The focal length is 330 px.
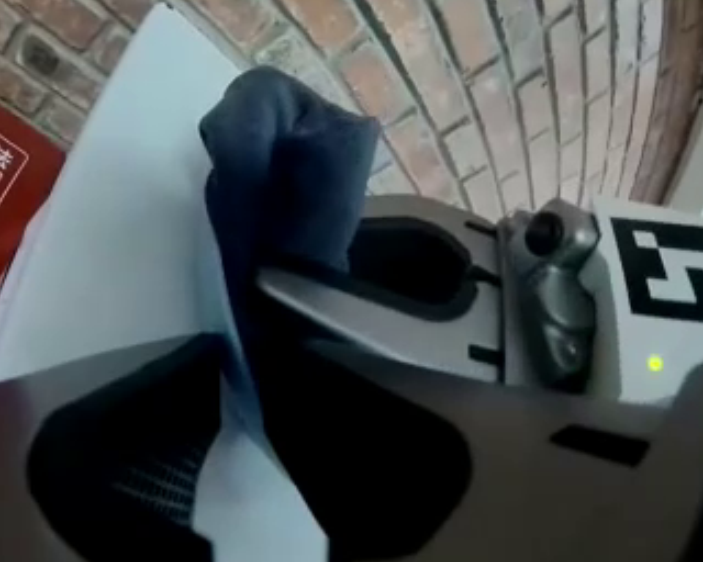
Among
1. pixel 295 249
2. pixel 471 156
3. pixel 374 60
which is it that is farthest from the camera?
pixel 471 156

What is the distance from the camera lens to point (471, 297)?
137 mm

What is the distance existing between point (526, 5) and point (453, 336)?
0.38 metres

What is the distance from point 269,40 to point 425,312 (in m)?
0.27

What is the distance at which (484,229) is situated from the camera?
0.540ft

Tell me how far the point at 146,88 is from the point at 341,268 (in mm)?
140

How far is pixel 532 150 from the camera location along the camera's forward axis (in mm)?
513

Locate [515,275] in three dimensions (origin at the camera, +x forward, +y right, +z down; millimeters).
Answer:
(141, 67, 0)

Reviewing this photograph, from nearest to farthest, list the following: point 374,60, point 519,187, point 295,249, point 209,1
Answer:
point 295,249 < point 209,1 < point 374,60 < point 519,187

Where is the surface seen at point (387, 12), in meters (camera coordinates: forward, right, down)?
(0.254, 0.052, -0.243)

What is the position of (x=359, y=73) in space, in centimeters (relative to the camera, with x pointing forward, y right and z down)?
(30.8, 2.0, -21.1)

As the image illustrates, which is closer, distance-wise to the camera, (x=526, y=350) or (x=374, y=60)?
(x=526, y=350)

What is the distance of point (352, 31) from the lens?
26.3 centimetres

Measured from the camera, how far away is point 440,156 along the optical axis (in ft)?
1.52

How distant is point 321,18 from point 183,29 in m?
0.13

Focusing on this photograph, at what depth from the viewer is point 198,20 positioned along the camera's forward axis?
20.5cm

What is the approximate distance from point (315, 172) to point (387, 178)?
401mm

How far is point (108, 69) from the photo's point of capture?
0.21 m

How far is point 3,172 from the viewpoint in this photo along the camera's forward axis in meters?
0.18

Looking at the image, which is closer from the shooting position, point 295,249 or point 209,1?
point 295,249

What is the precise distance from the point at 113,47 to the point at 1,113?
0.493ft

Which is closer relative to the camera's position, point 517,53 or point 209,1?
point 209,1

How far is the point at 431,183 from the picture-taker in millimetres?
513
